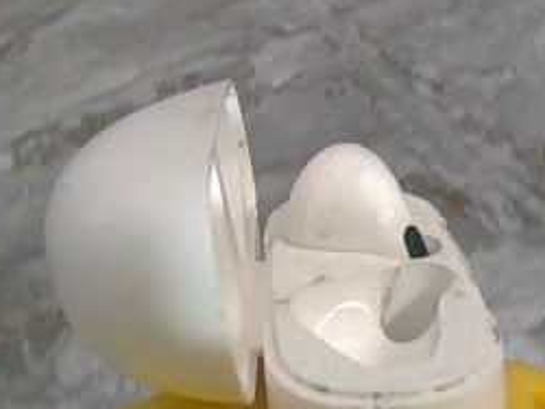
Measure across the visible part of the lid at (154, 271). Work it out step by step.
Actual size ≈ 2.5 cm
Endpoints: (141, 111), (165, 389)
Size in pixels = √((165 - 141)² + (389 - 111)²) = 279 px
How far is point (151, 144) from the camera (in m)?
0.075
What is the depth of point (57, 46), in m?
0.433
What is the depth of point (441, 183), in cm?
35.7
